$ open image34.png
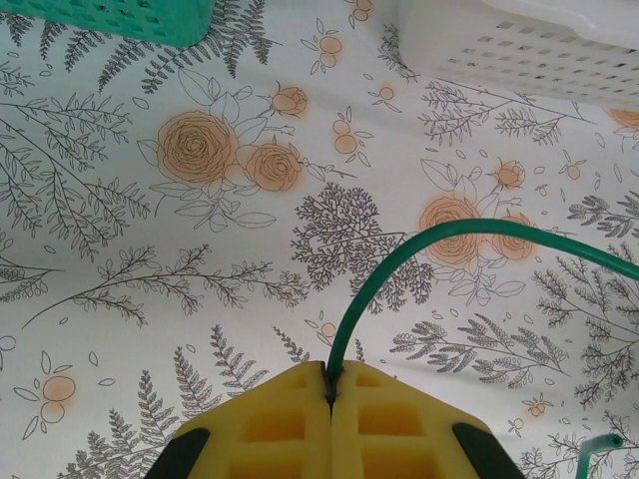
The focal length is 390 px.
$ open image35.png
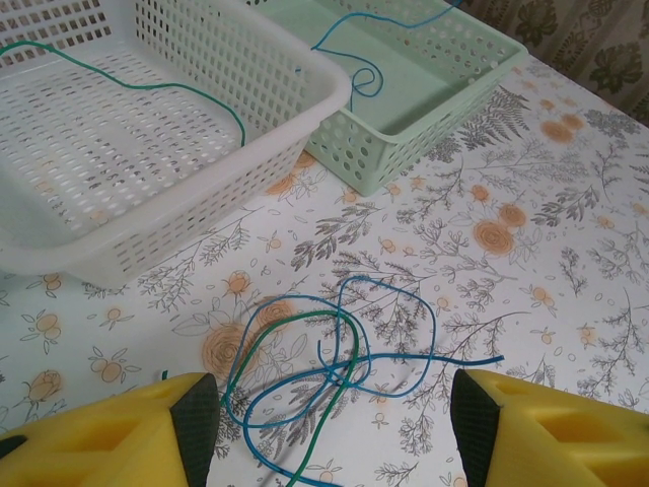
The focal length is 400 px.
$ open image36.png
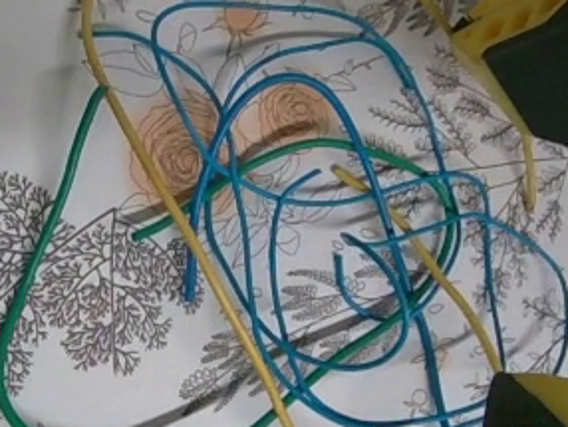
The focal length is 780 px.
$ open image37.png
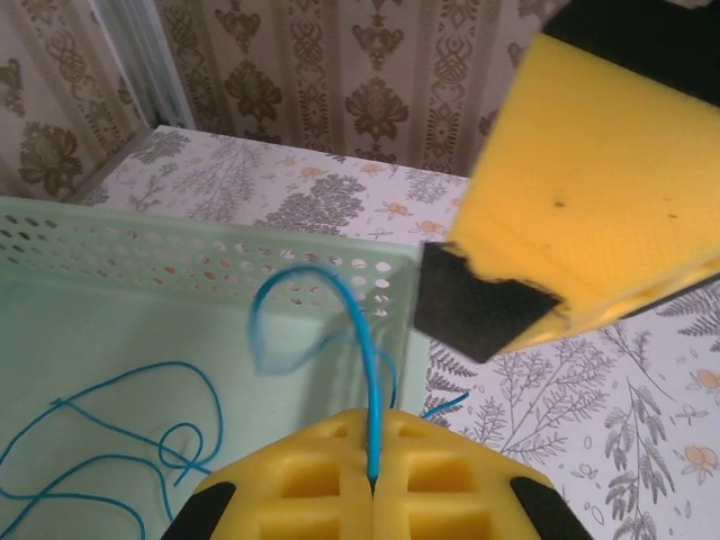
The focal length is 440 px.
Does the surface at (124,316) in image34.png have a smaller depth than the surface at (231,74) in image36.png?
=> Yes
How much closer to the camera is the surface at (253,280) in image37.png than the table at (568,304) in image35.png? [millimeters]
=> 50 millimeters
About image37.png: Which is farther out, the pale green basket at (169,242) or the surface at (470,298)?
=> The pale green basket at (169,242)
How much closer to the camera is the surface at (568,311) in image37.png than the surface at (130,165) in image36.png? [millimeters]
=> 167 millimeters
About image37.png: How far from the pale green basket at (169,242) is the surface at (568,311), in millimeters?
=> 265 millimeters
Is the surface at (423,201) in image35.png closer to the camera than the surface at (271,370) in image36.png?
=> No
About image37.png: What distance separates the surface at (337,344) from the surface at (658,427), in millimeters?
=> 208 millimeters
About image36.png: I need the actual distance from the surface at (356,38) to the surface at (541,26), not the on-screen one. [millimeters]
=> 81 millimeters
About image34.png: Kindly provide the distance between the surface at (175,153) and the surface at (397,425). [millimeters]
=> 174 millimeters
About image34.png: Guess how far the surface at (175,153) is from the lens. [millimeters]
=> 198 millimeters
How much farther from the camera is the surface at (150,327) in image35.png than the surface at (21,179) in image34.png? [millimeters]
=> 99 millimeters
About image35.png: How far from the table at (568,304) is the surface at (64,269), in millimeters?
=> 375 millimeters
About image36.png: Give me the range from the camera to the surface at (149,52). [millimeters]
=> 239 millimeters
